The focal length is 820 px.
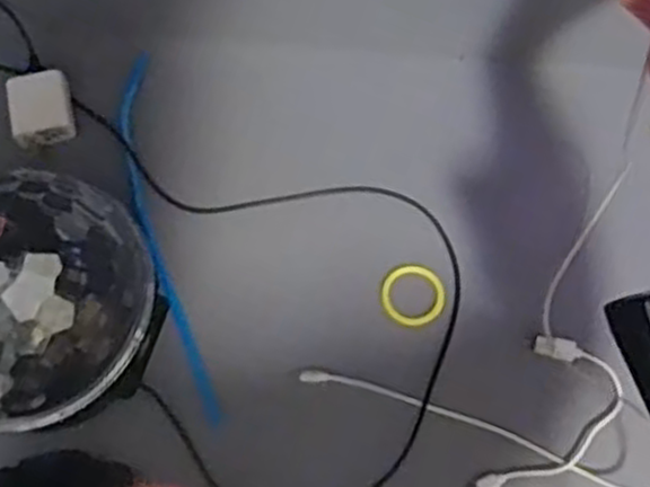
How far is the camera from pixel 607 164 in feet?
1.971

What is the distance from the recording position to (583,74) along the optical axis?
23.99 inches

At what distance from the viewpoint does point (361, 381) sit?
563mm

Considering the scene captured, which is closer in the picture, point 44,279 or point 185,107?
point 44,279

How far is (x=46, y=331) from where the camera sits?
0.468 meters

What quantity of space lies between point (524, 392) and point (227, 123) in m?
0.298

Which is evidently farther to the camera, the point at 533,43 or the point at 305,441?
the point at 533,43

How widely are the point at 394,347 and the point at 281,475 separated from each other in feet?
0.369

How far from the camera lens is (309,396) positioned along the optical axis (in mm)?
566

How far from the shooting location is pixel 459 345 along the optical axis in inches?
22.44

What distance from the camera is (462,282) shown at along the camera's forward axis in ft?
1.929

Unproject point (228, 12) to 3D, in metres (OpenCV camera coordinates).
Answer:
(-0.072, -0.173, 0.608)

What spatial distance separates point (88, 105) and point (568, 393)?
0.411 metres

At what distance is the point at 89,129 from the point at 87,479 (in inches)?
10.15

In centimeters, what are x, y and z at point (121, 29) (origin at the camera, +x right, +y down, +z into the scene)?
(-15.4, -16.1, 61.2)

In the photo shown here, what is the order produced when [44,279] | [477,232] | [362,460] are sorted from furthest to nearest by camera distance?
[477,232] > [362,460] > [44,279]

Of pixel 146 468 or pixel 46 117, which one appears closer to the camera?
pixel 146 468

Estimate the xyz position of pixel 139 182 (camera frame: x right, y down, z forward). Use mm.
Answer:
(-138, -46, 612)

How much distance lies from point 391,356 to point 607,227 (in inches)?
7.09

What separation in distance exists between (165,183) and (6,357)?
233mm

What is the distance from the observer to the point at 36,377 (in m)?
0.477

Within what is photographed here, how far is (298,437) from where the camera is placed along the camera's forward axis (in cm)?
56.1

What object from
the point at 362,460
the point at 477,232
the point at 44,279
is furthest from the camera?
the point at 477,232
